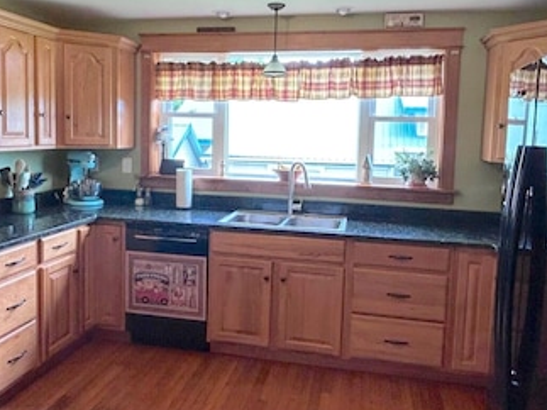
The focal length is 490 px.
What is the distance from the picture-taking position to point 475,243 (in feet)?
9.11

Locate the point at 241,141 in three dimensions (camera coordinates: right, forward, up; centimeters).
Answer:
(-25, 368, 49)

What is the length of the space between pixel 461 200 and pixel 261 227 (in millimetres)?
1365

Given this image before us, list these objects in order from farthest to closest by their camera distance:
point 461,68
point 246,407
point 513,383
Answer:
point 461,68 → point 246,407 → point 513,383

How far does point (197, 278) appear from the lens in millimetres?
3141

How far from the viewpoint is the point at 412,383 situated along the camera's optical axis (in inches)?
117

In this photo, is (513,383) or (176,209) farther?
(176,209)

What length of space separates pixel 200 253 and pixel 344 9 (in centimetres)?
181

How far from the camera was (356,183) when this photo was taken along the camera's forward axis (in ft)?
11.4

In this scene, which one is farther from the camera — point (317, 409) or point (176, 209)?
point (176, 209)

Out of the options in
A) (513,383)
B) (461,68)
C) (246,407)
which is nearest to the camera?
(513,383)

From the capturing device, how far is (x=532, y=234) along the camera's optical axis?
4.07 ft

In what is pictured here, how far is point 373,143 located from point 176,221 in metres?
1.47

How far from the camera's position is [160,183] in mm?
3692

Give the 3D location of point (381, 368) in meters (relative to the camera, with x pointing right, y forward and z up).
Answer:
(0.65, 3.06, -0.97)

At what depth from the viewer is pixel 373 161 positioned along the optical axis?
3.48m

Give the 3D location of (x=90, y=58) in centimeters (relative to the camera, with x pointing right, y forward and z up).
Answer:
(-125, 328, 101)

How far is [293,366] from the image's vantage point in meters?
3.13

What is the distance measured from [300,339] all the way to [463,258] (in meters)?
1.07

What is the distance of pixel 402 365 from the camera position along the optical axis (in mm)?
3018

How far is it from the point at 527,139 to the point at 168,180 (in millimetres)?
2689

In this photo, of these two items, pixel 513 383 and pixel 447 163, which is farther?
pixel 447 163

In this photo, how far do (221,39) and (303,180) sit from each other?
1.16 m
